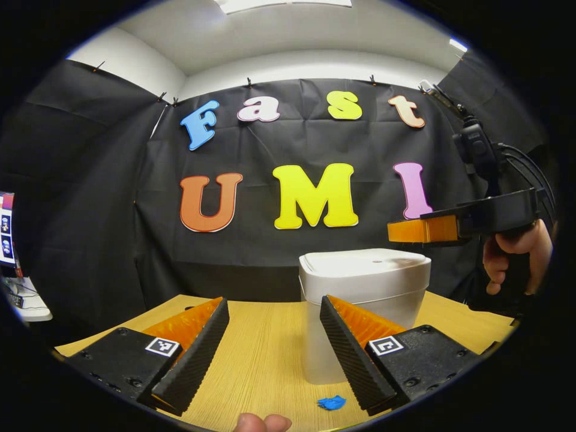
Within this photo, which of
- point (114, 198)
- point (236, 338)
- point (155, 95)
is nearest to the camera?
point (236, 338)

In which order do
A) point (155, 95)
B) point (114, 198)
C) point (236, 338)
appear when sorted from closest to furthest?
point (236, 338) < point (114, 198) < point (155, 95)

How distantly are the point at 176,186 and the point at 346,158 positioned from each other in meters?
0.784

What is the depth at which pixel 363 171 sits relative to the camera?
2.501 ft

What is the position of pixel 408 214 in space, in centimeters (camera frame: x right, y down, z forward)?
(52.1, -1.1, 71.4)

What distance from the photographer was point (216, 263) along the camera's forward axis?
723mm

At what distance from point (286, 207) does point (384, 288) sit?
590 millimetres

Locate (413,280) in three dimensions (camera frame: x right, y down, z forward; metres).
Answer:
(0.159, 0.090, 0.192)

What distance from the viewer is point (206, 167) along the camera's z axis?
0.795m

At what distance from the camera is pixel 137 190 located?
0.728 meters

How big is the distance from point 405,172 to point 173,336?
0.943m

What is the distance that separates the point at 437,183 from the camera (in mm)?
683

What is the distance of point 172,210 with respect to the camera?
2.463ft

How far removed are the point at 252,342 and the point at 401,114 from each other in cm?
126.2

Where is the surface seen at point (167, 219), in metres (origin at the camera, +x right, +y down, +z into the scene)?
(-0.537, 0.014, 0.738)

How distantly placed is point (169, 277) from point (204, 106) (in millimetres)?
1051

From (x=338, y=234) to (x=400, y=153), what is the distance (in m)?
0.541

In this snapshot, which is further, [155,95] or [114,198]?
[155,95]

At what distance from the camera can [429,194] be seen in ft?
2.291

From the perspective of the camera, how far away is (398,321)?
19.2 cm

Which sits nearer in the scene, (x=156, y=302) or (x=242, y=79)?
(x=156, y=302)

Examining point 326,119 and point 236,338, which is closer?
point 236,338

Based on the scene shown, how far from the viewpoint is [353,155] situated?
773 mm
